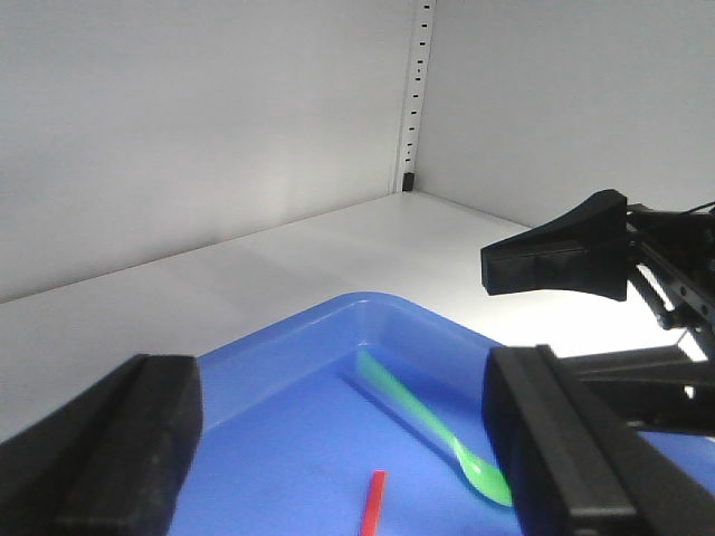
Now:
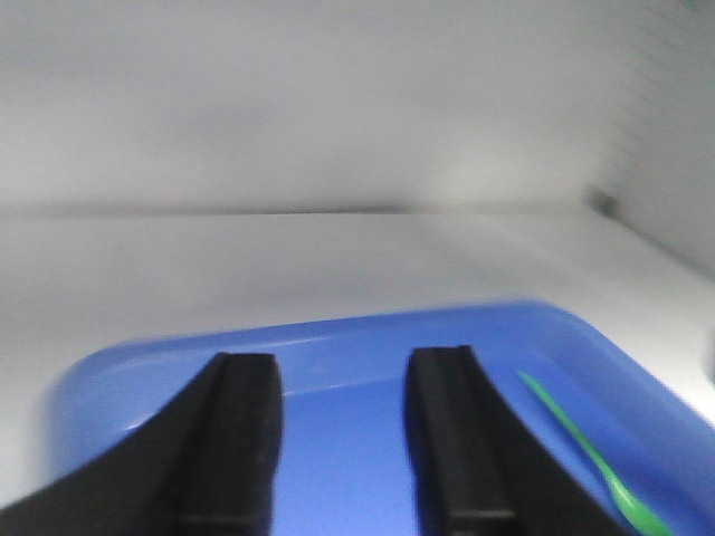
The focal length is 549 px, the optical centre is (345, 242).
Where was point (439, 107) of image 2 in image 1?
[225, 125]
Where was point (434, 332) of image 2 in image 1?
[255, 354]
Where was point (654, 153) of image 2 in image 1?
[441, 127]
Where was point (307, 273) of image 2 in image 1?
[115, 330]
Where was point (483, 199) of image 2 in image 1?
[299, 205]
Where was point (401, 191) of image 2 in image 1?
[211, 217]
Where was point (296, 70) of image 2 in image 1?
[46, 116]
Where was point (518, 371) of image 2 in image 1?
[353, 366]
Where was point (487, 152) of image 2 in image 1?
[289, 159]
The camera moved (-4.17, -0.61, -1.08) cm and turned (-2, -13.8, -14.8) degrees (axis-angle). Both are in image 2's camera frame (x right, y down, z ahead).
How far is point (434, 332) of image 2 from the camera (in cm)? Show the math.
Same point in image 1: (255, 354)
Lens distortion: small
Corrected for the turn = (255, 354) rotated by (2, 13.8, 14.8) degrees = (364, 323)
Parallax in x = 364 - 434 = -70 px
Pixels from centre = 364 - 345 = 19 px
Depth = (focal length × move right - pixels from centre × move ahead) / parallax = (549 × (-4.17) - 19 × (-1.08)) / (-70) = (-2289.33 - (-20.52)) / (-70) = -2268.81 / (-70) = 32.4 cm
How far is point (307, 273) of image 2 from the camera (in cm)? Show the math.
Same point in image 1: (115, 330)
Lens distortion: small
Corrected for the turn = (115, 330) rotated by (2, 13.8, 14.8) degrees = (247, 264)
Parallax in x = 247 - 307 = -60 px
Pixels from centre = 247 - 345 = -98 px
Depth = (focal length × move right - pixels from centre × move ahead) / parallax = (549 × (-4.17) - (-98) × (-1.08)) / (-60) = (-2289.33 - 105.84) / (-60) = -2395.17 / (-60) = 39.9 cm
